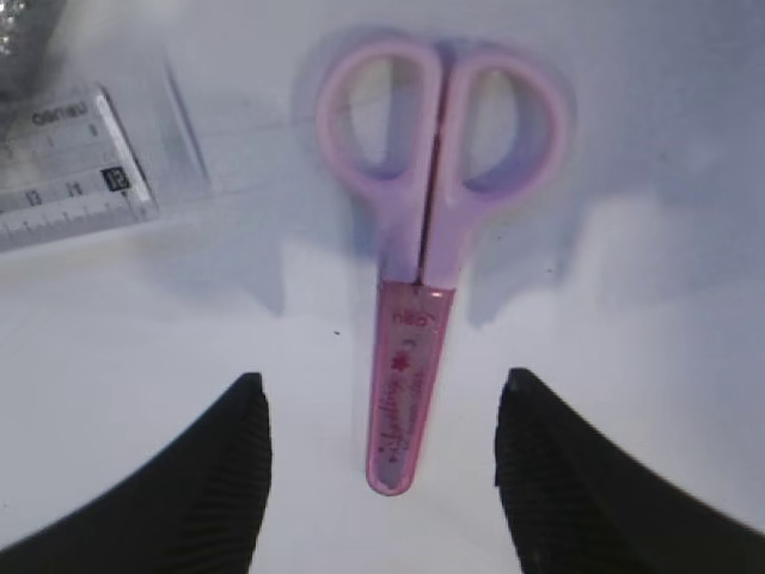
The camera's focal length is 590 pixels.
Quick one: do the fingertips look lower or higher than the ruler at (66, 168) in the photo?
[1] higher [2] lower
[2]
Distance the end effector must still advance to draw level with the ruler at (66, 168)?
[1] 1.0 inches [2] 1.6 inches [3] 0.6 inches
[1]
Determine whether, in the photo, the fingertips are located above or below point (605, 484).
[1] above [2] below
[1]
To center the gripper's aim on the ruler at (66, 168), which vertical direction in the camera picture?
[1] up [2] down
[1]
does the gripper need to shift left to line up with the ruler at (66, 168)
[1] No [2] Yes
[2]
